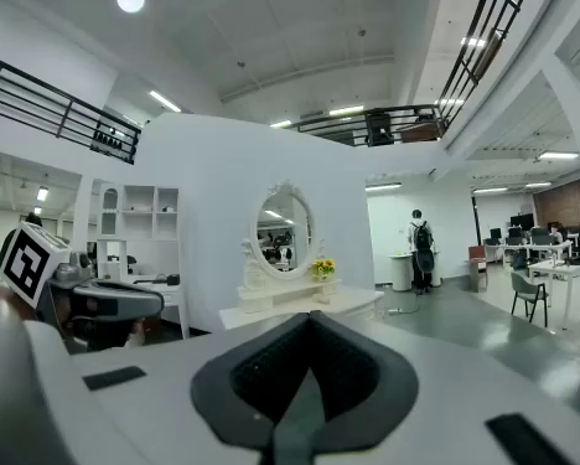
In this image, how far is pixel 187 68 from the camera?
4057mm

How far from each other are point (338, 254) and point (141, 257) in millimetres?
3111

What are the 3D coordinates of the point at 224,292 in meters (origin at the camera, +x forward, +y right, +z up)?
(2.063, -0.741, -0.675)

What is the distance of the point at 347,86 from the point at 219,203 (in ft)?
18.821

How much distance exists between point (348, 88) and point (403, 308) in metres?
6.384

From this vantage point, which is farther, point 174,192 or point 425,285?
point 425,285

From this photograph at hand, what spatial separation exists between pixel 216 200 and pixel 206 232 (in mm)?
404

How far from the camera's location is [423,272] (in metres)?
2.854

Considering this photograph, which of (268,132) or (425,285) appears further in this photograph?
(425,285)

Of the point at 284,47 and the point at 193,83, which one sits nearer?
the point at 284,47

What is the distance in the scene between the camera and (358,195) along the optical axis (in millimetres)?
1636

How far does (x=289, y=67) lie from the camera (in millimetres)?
4369

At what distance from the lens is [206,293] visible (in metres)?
2.153

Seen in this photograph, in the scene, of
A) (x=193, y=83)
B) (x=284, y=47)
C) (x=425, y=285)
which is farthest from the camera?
(x=193, y=83)

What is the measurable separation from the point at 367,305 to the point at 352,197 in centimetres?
98.2

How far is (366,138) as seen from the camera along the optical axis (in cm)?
324.0

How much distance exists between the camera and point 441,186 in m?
3.562

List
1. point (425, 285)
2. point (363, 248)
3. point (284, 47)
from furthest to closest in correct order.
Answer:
point (284, 47), point (425, 285), point (363, 248)

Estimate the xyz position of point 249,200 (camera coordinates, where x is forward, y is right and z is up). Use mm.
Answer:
(2026, -443, 349)

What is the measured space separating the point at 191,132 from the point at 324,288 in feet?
9.286

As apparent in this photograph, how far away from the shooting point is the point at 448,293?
2.780 meters

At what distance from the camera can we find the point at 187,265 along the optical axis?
2273 millimetres

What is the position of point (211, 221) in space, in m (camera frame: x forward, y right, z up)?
(2.185, -0.943, 0.126)
